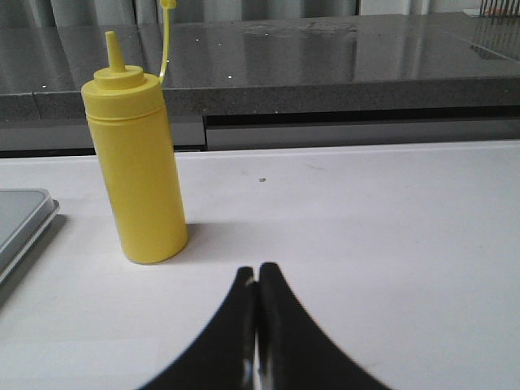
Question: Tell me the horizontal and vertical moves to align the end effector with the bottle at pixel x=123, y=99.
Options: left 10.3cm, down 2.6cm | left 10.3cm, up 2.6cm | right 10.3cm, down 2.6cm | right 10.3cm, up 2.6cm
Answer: left 10.3cm, up 2.6cm

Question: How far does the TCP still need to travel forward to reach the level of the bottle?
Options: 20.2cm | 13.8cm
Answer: 20.2cm

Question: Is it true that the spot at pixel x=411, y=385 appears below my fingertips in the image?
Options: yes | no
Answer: yes

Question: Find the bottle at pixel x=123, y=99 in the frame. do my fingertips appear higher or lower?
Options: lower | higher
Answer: lower

